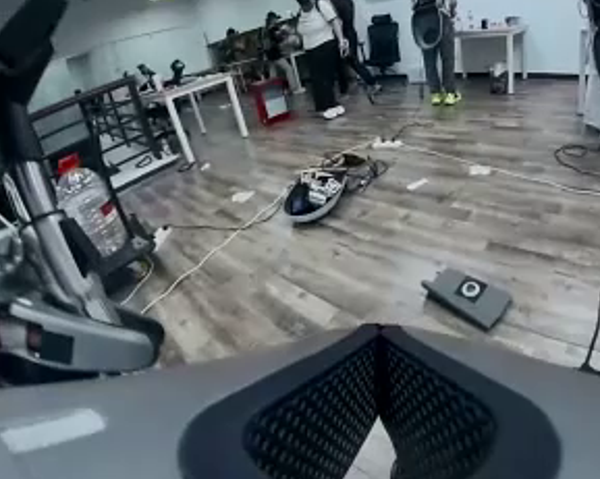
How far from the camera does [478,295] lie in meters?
0.987

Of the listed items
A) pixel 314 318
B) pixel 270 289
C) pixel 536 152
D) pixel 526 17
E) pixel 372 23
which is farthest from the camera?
pixel 372 23

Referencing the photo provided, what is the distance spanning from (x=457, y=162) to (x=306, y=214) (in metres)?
1.028

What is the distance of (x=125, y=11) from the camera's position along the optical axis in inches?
202.98

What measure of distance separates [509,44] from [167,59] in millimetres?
6513

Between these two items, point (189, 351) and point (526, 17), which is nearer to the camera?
point (189, 351)

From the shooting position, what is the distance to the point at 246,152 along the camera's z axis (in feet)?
9.939

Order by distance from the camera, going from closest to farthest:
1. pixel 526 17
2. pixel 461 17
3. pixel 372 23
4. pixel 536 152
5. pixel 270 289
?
pixel 270 289
pixel 536 152
pixel 526 17
pixel 461 17
pixel 372 23

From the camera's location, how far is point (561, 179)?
131.4 cm

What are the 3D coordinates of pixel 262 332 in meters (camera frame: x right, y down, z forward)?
(-0.145, 0.351, 1.222)

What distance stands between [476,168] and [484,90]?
2.149 metres

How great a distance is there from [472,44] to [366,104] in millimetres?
1830

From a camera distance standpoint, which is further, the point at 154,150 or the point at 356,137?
the point at 154,150

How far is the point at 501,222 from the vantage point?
1.244 metres

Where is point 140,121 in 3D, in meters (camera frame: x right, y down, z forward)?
(-1.695, -1.138, 3.075)

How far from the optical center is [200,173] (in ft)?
9.455

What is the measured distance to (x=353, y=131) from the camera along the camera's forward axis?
9.070 ft

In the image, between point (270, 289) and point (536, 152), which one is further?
point (536, 152)

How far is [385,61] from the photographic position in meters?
4.161

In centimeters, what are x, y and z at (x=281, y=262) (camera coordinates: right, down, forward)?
(-8.8, 10.8, 152.6)

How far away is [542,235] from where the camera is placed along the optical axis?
1086 millimetres

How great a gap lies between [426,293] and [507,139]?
154.9 centimetres

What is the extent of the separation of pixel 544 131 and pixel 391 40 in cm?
313.2
